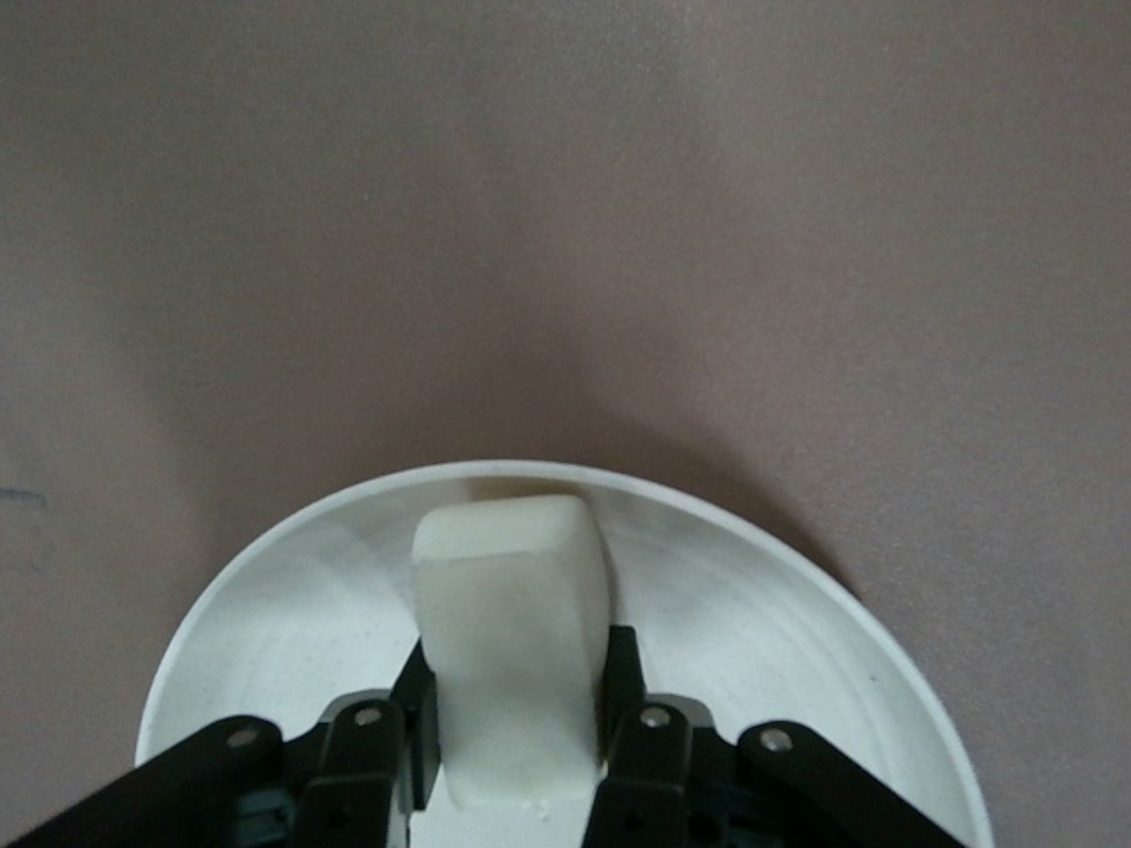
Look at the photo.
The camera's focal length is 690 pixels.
* **length (the bun) (centimetres):** 6.1
* **object width the bun (centimetres):** 3.6
